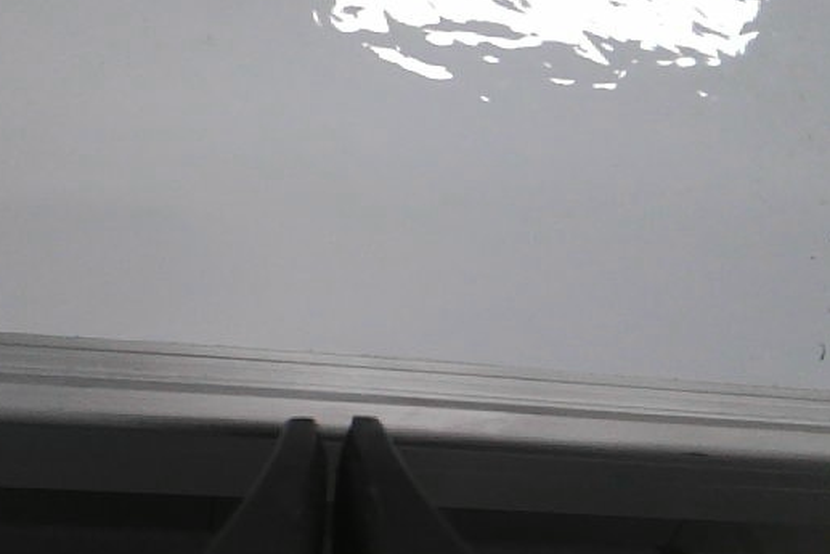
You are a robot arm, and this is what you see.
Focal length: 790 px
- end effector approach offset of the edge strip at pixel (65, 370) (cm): 5.5
